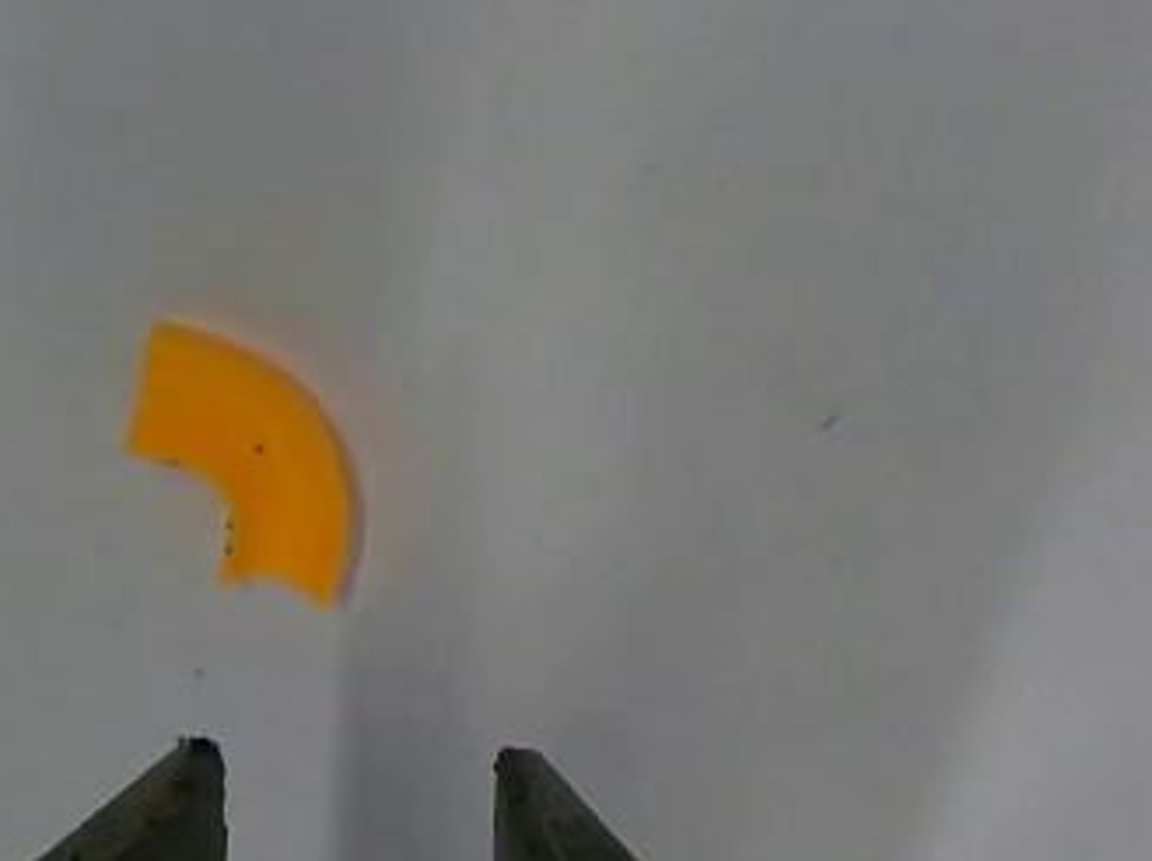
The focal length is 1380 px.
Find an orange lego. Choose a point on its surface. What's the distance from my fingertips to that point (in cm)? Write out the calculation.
Where the fingertips would meet: at (354, 776), depth ≈ 14.9 cm
Orange lego: at (250, 460), depth ≈ 18.2 cm
Ahead = object depth - fingertip depth = 18.2 - 14.9 = 3.3 cm
Right of the fingertips ≈ -1.5 cm
Down from the fingertips ≈ -3.8 cm
Distance = sqrt(ahead^2 + right^2 + down^2) = sqrt(3.3^2 + (-1.5)^2 + (-3.8)^2) = 5.3 cm
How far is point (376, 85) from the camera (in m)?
0.166
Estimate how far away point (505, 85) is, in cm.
16.6
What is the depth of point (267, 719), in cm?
20.7
